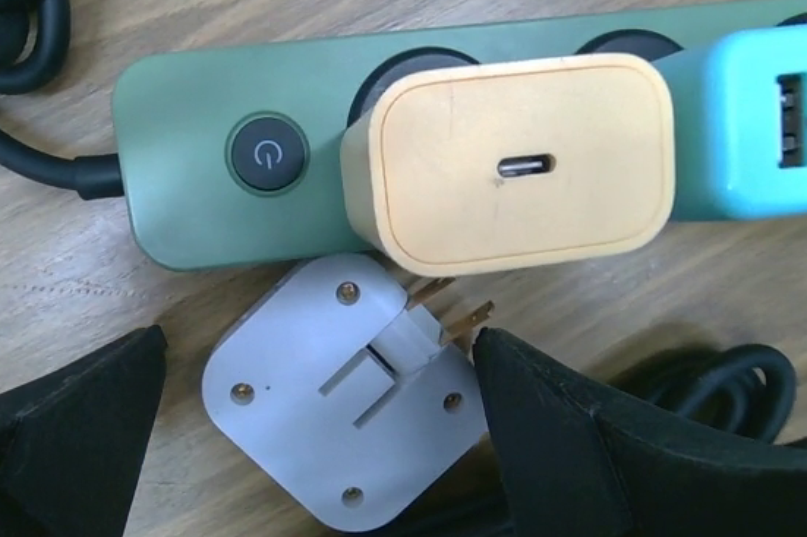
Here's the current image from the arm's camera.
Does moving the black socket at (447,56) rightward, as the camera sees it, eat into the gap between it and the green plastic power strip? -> no
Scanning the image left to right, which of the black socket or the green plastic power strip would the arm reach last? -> the black socket
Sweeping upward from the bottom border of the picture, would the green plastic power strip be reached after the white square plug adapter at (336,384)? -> yes
